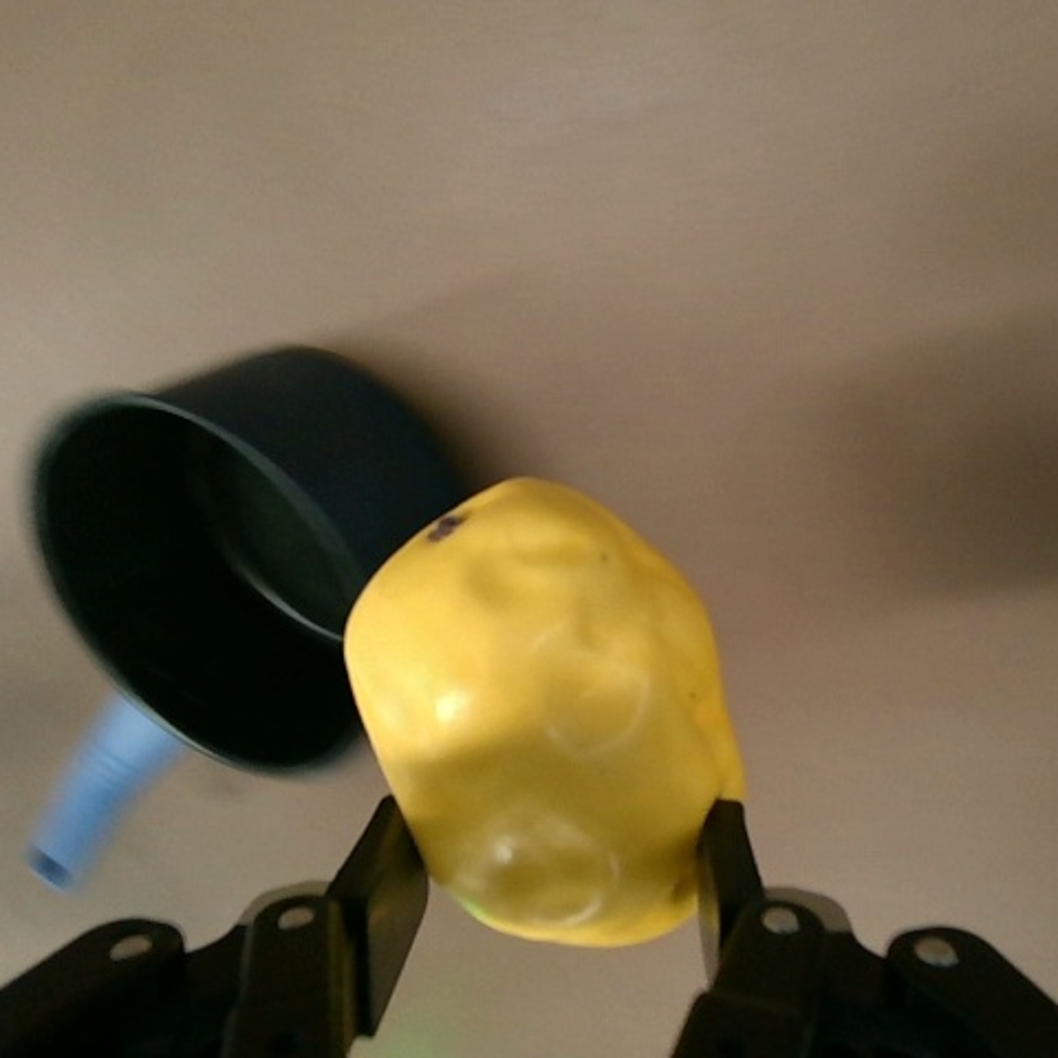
Between the pot located at (223, 552) and the potato located at (543, 713), which is further from where the shot was taken?
the pot
how wide would u say the potato located at (543, 713) is
[cm]
around 6.1 centimeters
